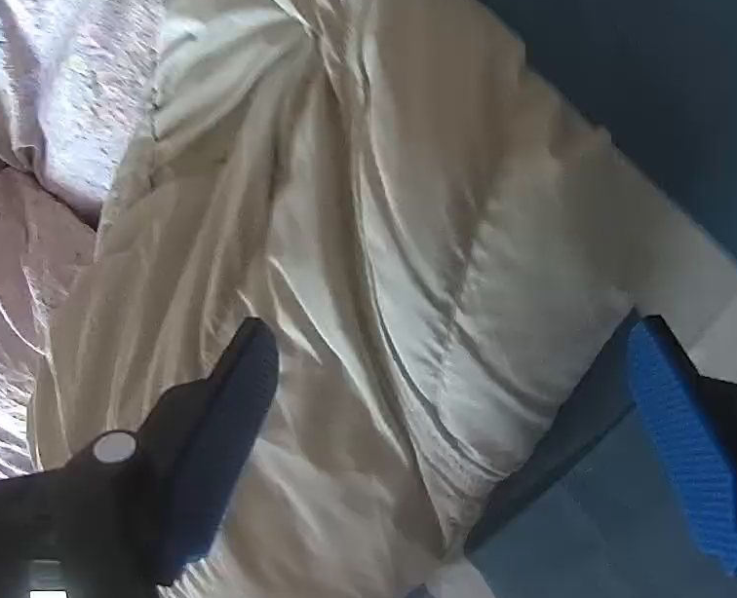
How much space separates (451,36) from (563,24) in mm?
69

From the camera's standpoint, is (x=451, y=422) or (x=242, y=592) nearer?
(x=451, y=422)

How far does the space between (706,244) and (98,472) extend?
0.450ft

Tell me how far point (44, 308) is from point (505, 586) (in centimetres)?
38.3

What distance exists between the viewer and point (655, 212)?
14.2 centimetres

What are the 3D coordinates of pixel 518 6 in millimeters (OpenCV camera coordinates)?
(51, -100, 184)

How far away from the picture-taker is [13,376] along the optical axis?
1.515ft

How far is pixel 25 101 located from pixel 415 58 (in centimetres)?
34.8

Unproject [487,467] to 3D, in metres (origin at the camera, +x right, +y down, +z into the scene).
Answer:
(0.028, 0.042, 0.142)

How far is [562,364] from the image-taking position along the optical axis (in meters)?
0.127

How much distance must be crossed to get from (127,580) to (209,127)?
0.191 meters

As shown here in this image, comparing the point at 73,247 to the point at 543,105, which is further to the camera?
the point at 73,247

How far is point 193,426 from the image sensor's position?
8.7cm

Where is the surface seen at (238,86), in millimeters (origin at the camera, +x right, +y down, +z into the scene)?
(-49, -75, 205)

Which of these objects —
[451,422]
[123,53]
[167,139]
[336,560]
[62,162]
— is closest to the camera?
[451,422]

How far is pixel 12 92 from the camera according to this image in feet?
1.124

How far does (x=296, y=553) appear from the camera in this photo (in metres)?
0.175

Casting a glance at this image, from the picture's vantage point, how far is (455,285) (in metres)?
0.121

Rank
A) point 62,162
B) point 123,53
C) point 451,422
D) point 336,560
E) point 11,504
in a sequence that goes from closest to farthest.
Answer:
point 11,504 → point 451,422 → point 336,560 → point 123,53 → point 62,162

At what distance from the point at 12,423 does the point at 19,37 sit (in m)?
0.366

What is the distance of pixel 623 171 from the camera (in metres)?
0.150

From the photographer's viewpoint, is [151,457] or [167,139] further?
[167,139]

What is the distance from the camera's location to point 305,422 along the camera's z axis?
15.9 centimetres
